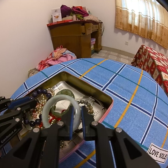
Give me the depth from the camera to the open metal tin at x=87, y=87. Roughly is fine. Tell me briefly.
Looks like 17cm.
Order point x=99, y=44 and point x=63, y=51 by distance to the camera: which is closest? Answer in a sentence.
Point x=63, y=51 sits closer.
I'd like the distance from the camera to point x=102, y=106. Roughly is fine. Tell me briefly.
Close to 16cm.
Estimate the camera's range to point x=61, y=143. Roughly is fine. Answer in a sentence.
That's 11cm.
